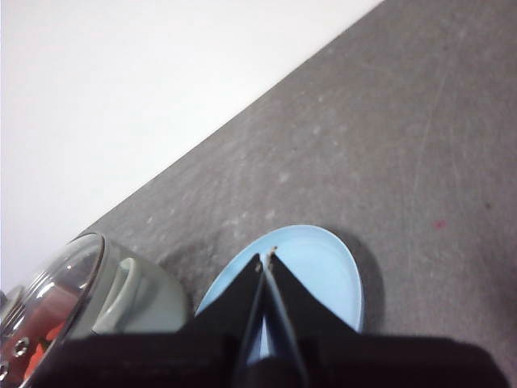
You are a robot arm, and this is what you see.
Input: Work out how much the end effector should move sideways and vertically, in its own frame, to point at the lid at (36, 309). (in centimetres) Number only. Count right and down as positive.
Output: [-28.4, 22.8]
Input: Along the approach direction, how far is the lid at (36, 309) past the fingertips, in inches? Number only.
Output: 10.2
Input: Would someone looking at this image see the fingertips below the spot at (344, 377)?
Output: no
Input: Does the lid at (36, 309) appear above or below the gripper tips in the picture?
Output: below
